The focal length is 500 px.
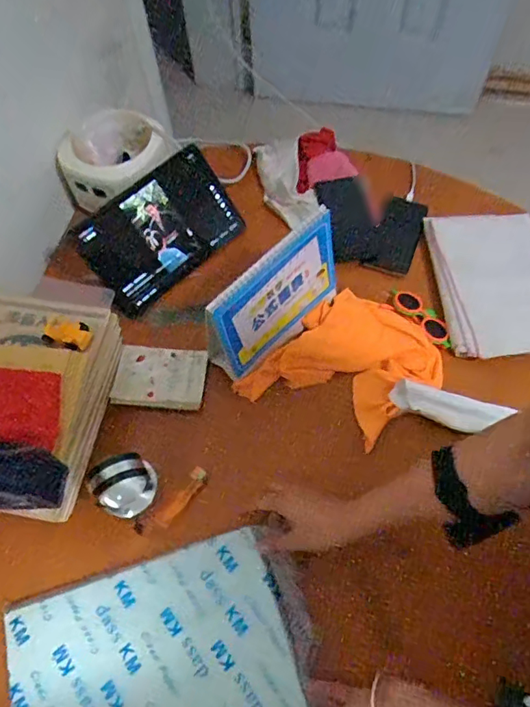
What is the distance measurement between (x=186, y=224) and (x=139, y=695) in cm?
60.6

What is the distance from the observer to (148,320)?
2.471 feet

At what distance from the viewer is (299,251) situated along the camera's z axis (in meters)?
0.623

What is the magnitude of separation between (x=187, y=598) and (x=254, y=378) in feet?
0.927

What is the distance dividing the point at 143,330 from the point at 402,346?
38.1 centimetres

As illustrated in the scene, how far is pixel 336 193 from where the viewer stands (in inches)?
35.65

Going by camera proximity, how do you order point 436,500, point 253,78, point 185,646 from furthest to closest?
1. point 253,78
2. point 185,646
3. point 436,500

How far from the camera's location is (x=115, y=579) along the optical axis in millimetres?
576

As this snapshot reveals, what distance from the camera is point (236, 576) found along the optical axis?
572mm

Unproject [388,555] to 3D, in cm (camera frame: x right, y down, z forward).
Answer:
(12.7, 20.9, 51.4)

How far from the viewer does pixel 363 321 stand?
2.333 feet

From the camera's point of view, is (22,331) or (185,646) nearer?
(185,646)

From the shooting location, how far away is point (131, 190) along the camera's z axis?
0.739m

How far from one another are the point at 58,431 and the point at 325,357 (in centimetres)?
35.5

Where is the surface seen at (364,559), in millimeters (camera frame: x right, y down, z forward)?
(105, 218, 526)

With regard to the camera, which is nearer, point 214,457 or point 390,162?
point 214,457

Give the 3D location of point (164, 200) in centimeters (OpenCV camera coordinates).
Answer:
(-14.8, -22.6, 73.4)

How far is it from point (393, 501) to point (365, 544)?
0.181 feet

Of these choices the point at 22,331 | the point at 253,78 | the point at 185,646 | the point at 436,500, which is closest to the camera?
the point at 436,500

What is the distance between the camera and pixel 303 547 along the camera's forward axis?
0.557 meters

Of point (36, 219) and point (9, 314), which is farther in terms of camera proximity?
point (36, 219)

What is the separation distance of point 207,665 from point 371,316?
47.9 cm

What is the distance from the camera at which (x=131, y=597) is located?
567mm
